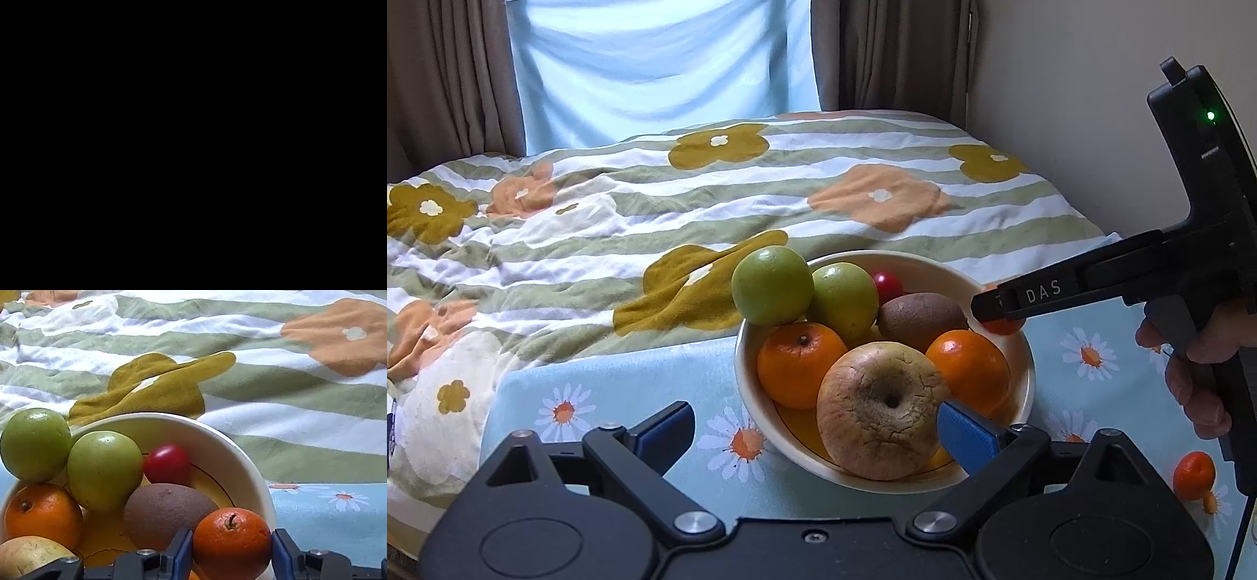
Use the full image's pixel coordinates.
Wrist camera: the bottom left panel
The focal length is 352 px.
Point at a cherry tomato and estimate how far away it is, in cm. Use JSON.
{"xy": [168, 458], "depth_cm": 23.4}
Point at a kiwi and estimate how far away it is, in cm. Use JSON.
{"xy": [168, 509], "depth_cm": 20.1}
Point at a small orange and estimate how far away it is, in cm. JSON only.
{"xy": [232, 545], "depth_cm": 12.9}
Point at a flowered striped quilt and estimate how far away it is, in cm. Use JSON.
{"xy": [271, 352], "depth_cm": 61.1}
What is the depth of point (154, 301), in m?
0.816
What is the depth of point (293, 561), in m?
0.102
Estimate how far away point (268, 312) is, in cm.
72.9
